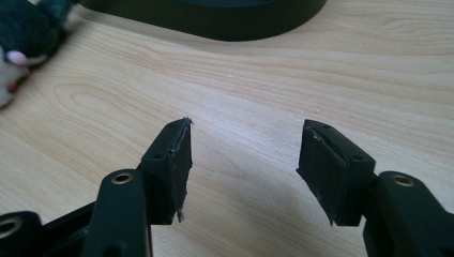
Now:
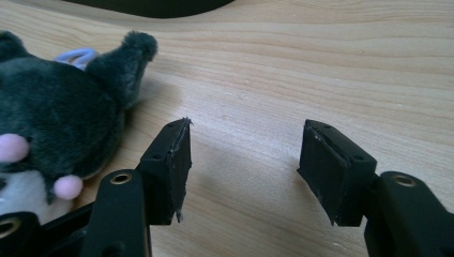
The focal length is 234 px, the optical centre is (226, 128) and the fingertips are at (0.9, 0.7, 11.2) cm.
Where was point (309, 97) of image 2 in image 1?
[381, 130]
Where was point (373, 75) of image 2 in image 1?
[448, 111]
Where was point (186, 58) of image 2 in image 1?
[255, 82]
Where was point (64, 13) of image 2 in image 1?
[133, 32]
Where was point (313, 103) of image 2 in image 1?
[383, 135]
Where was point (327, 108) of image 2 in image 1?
[397, 141]
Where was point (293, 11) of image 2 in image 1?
[359, 40]
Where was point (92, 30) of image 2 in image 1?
[161, 49]
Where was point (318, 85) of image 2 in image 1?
[390, 118]
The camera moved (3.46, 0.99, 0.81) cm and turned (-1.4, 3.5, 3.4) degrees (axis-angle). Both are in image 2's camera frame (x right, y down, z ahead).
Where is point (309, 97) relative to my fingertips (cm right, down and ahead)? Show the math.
Match in image 1: (381, 130)
Lens distortion: small
Without the rotation = (381, 130) rotated by (1.4, -3.5, -3.4) degrees = (361, 116)
Shift in x = 361 - 309 = 52 px
Pixels from centre = 361 - 226 = 135 px
Depth = (focal length * move right - pixels from centre * move ahead) / shift = (234 * 3.46 - 135 * 0.81) / 52 = (809.64 - 109.35) / 52 = 700.29 / 52 = 13.5 cm
Right of the camera = (x - centre x) * depth / focal length = (309 - 226) * 13.5 / 234 = 4.8 cm
Down from the camera = (y - centre y) * depth / focal length = (97 - 128) * 13.5 / 234 = -1.8 cm
Offset = (right, down, depth) - fingertips = (4.8, -1.8, 13.5) - (0.9, 0.7, 11.2) = (3.9, -2.5, 2.3) cm
Between the fingers? no
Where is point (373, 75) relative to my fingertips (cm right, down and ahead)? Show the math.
Match in image 1: (448, 111)
Lens distortion: small
Without the rotation = (448, 111) rotated by (1.4, -3.5, -3.4) degrees = (421, 94)
Shift in x = 421 - 373 = 48 px
Pixels from centre = 421 - 226 = 195 px
Depth = (focal length * move right - pixels from centre * move ahead) / shift = (234 * 3.46 - 195 * 0.81) / 48 = (809.64 - 157.95) / 48 = 651.69 / 48 = 13.6 cm
Right of the camera = (x - centre x) * depth / focal length = (373 - 226) * 13.6 / 234 = 8.5 cm
Down from the camera = (y - centre y) * depth / focal length = (75 - 128) * 13.6 / 234 = -3.1 cm
Offset = (right, down, depth) - fingertips = (8.5, -3.1, 13.6) - (0.9, 0.7, 11.2) = (7.6, -3.8, 2.4) cm
Between the fingers? no
